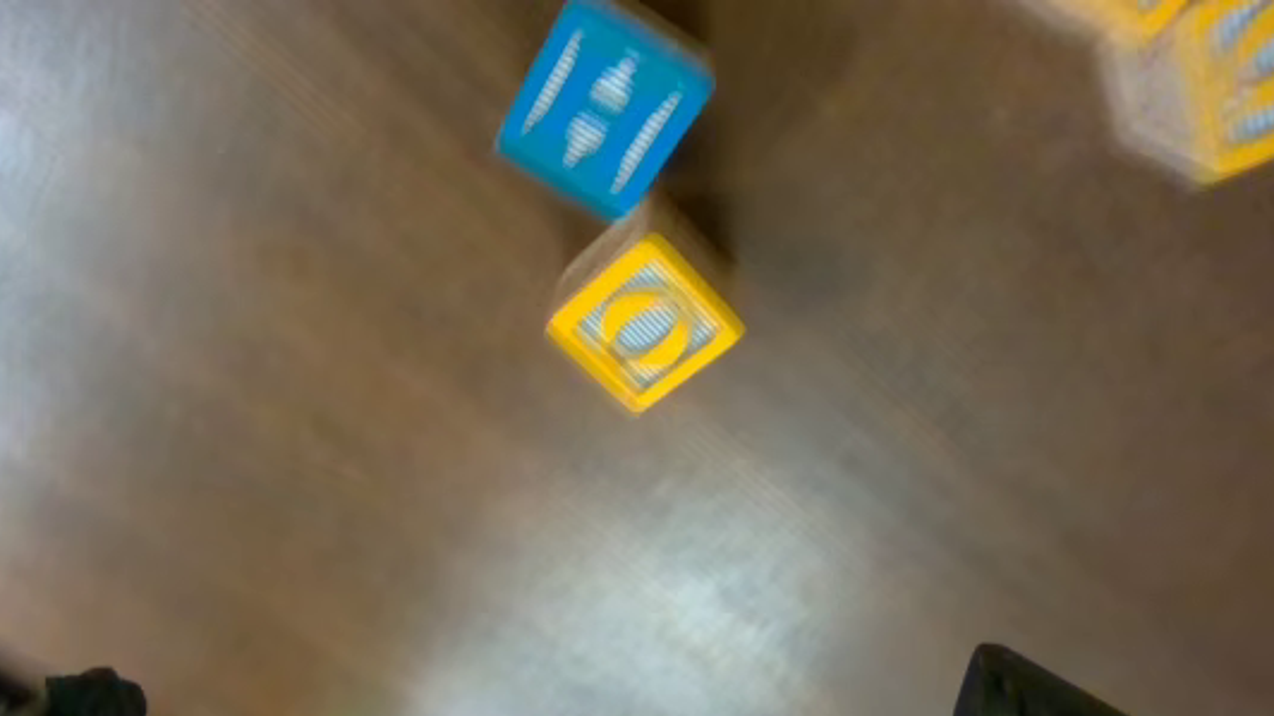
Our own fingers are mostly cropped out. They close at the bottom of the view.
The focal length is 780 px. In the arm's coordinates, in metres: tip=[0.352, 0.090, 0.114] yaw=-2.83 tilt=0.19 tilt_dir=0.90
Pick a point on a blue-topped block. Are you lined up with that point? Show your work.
Blue-topped block: pixel (616, 85)
Going straight down, the gripper lands at: (588, 366)
Error right in the picture ≈ 0.002 m
Error up in the picture ≈ 0.058 m
Picture right, in the arm's axes = (cos(yaw), sin(yaw)) = (cos(-2.83), sin(-2.83)) = (-0.952, -0.307)
Picture up, in the arm's axes = (-sin(yaw), cos(yaw)) = (0.307, -0.952)
Move = error right · picture right + error up · picture up = 0.002 · (-0.952, -0.307) + 0.058 · (0.307, -0.952) = (0.016, -0.056) m
Target = tip + move = (0.352, 0.090) + (0.016, -0.056) = (0.368, 0.034) m
Length of the move = √(0.016² + (-0.056)²) = 0.058 m
Lined up (within 0.02 m)? 0.058 ≥ 0.02, so no
